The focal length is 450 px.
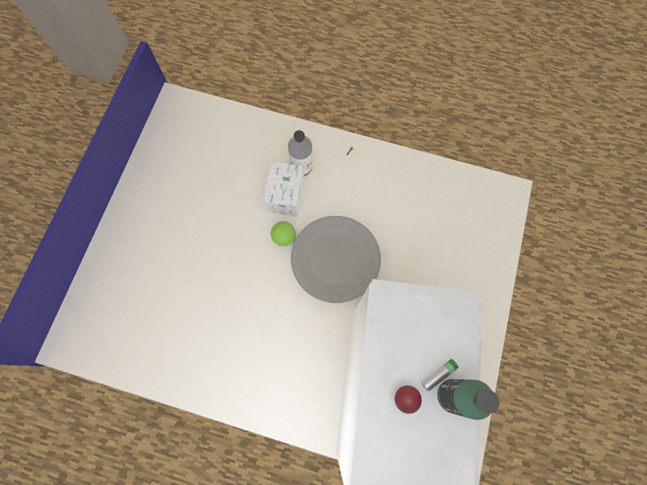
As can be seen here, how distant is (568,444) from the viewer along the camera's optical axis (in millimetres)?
1734

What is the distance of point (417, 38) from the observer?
2263mm

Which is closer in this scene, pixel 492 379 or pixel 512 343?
pixel 492 379

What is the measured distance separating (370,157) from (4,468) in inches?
69.45

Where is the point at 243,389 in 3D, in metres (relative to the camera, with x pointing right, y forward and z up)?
(-0.214, 1.201, -0.391)

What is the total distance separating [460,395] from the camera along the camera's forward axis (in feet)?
2.08

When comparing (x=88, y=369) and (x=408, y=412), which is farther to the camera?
(x=88, y=369)

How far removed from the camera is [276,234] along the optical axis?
1261mm

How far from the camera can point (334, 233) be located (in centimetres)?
132.2

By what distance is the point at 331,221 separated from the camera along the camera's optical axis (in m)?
1.32

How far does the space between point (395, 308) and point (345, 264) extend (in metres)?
0.52

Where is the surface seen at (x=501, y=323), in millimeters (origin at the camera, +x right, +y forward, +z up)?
(495, 1258, -227)

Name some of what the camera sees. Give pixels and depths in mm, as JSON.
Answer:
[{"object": "plate", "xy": [336, 259], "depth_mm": 1302}, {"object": "ball", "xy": [408, 399], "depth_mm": 701}, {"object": "bottle", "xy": [301, 151], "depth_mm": 1242}]

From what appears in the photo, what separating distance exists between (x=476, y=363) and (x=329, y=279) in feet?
1.92

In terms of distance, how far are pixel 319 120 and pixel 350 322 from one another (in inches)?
46.99

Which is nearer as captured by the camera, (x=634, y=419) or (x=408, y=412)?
(x=408, y=412)

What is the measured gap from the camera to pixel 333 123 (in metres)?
2.12

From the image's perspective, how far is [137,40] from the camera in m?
2.24
